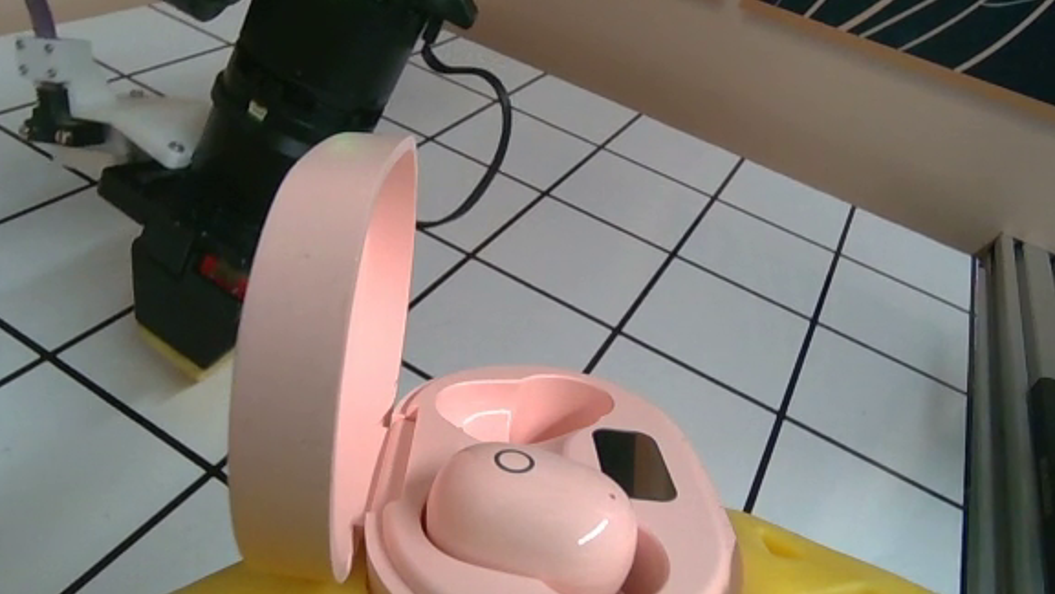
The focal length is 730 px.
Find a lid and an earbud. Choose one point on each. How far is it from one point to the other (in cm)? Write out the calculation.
Lid: at (321, 334), depth ~ 5.7 cm
Earbud: at (524, 510), depth ~ 6.8 cm
Difference across the image ~ 2.3 cm
Depth difference = 6.8 - 5.7 = 1.1 cm
Distance = sqrt(difference across the image**2 + depth difference**2) = sqrt(2.3**2 + 1.1**2) = 2.5 cm
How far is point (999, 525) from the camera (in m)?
0.363
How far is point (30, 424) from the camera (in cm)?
29.3
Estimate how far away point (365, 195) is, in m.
0.065
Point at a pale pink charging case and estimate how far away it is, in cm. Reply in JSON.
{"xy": [337, 462], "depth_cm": 6.2}
